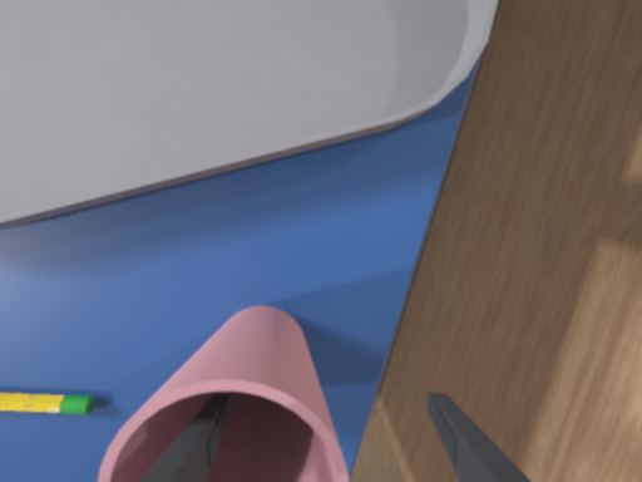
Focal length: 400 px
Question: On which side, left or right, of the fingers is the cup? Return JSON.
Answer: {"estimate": "left"}

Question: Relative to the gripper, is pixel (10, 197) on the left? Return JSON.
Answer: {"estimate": true}

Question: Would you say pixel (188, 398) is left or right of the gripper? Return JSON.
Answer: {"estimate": "left"}

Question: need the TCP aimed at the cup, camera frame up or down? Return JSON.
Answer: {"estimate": "down"}

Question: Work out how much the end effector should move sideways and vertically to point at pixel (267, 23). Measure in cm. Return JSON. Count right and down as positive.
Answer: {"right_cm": -2.8, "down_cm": -14.9}

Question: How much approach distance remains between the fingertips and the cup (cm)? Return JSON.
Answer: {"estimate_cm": 4.6}

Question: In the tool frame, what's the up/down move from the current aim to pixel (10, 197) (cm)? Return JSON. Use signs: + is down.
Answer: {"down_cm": -6.6}

